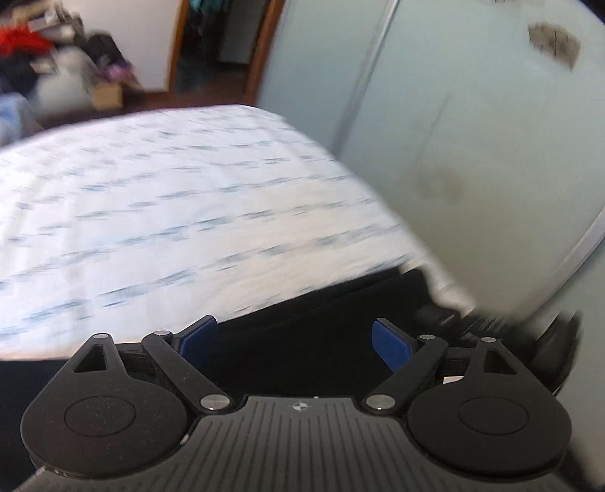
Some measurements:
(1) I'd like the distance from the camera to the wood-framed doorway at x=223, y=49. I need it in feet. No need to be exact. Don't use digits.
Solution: ten feet
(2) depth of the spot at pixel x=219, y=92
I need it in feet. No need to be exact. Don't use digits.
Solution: seven feet
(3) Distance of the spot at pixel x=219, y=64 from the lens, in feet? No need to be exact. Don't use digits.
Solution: ten feet
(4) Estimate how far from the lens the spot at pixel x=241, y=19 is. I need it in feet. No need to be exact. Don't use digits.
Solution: nine feet
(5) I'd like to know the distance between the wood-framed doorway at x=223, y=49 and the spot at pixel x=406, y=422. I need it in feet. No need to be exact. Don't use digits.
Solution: fourteen feet
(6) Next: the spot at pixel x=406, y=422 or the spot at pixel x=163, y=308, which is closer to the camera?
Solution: the spot at pixel x=406, y=422
